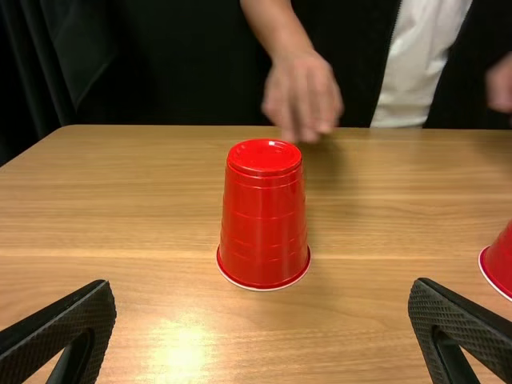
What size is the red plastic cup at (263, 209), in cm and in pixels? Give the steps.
True span ≈ 13.5 cm
Edges: (263, 139), (263, 290)
Apparent span = 290 - 139 = 151 px
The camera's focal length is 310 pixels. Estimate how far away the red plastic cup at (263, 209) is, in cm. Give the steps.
Distance = focal length * true span / apparent span = 310 * 13.5 / 151 = 27.7 cm
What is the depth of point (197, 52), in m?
0.608
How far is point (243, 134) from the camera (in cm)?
58.0
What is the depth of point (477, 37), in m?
0.559
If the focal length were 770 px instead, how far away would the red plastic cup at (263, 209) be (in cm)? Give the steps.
Distance = focal length * true span / apparent span = 770 * 13.5 / 151 = 68.8 cm
